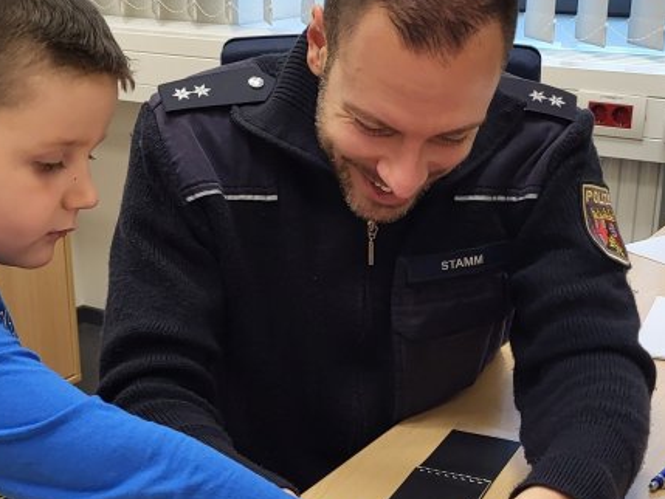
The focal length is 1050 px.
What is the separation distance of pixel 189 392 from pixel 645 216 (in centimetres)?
154

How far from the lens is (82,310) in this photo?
3437 mm

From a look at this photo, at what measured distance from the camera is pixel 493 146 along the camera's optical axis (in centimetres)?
125

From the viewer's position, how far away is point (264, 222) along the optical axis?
122 cm

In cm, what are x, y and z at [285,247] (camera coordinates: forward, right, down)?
(123, -5, 0)

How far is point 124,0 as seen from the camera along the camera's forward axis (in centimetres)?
294

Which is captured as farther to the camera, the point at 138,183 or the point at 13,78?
the point at 138,183

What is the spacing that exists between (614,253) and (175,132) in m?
0.52

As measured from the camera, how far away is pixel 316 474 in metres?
1.34

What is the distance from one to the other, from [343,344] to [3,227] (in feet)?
1.70

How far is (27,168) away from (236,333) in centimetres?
48

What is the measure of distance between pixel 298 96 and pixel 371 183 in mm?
143

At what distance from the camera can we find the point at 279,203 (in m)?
1.22

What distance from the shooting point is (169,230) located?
3.84 feet

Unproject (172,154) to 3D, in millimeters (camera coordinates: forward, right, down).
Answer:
(1193, -183, -109)

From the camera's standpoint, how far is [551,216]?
1.23 m

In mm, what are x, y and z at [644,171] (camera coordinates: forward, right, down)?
(2338, 678, -171)

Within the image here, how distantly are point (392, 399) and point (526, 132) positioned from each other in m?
0.36

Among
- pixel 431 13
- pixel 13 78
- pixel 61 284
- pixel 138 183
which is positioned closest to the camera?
pixel 13 78

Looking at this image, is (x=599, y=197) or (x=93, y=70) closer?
(x=93, y=70)

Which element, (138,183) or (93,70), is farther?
(138,183)

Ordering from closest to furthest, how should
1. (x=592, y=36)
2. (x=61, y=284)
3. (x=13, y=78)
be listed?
(x=13, y=78)
(x=592, y=36)
(x=61, y=284)

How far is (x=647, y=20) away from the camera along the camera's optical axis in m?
2.36
